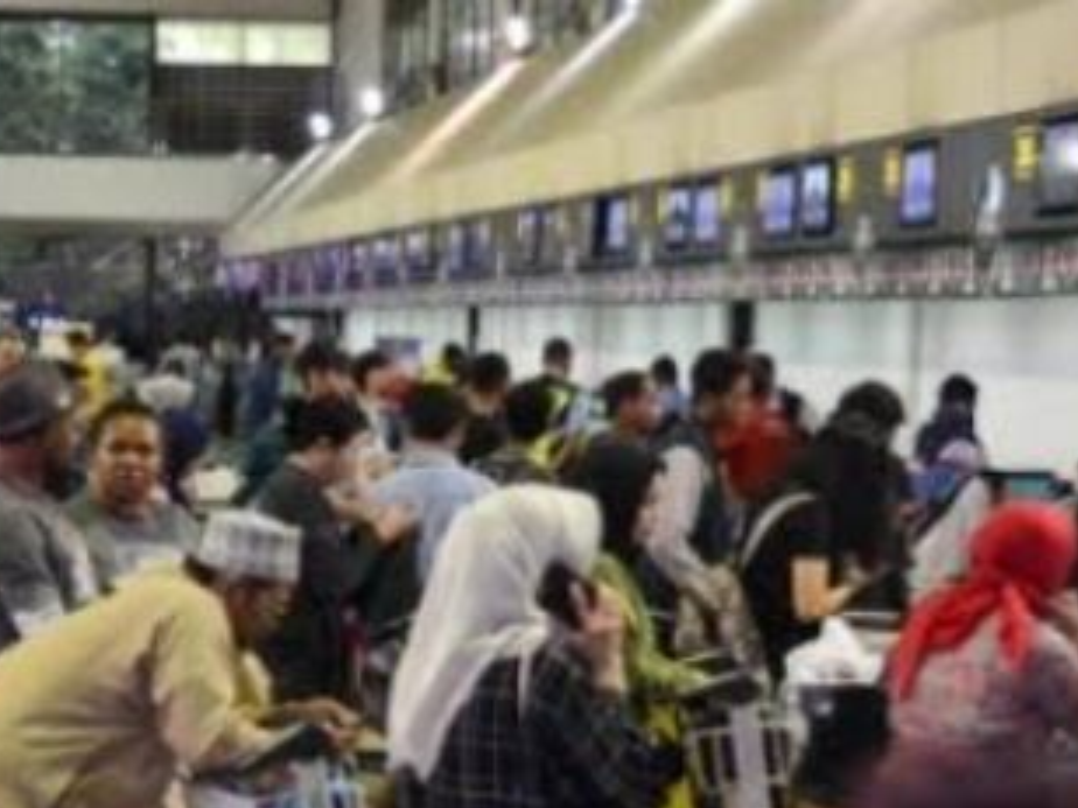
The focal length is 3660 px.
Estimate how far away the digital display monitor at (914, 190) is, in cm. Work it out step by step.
Edge pixels: (917, 142), (916, 228)
Real size ≈ 34.0 cm
Apparent size = √((917 − 916)² + (228 − 142)²) = 86 px
Distance from the camera = focal length × real size / apparent size = 3660 × 34.0 / 86 = 1447.0 cm
